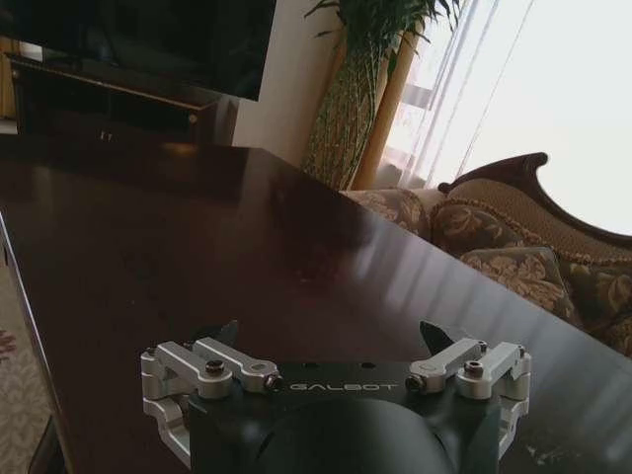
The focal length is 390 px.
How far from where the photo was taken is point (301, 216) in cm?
51.1

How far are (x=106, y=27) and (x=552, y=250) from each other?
7.672 feet

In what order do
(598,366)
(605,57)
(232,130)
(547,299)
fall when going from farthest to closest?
1. (232,130)
2. (605,57)
3. (547,299)
4. (598,366)

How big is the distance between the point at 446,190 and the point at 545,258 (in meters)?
0.597

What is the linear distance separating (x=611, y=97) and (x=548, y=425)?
2098mm

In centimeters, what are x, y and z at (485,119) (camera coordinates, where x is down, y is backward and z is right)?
(-68.6, -219.4, 98.6)

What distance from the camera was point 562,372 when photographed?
1.097 feet

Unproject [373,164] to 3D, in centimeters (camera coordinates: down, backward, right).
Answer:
(-52.9, -270.1, 42.9)

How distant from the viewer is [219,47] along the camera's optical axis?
2.113m

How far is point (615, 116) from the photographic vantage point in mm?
1777

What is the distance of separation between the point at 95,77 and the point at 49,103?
29.1 cm

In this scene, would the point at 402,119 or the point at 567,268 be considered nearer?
the point at 567,268

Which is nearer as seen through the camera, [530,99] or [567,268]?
[567,268]

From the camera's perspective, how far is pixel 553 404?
29.3 cm

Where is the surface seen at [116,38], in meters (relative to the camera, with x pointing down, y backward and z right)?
(-1.078, -2.039, -1.045)

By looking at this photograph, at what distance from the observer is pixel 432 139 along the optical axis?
8.101ft

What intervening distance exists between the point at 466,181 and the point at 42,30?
226.1cm

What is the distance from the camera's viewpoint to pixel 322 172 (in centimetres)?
225.7

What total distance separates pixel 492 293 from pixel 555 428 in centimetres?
18.7

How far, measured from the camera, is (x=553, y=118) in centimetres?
195.3

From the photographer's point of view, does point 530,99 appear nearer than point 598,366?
No

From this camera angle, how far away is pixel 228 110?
2479mm

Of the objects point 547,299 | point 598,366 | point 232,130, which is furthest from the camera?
point 232,130
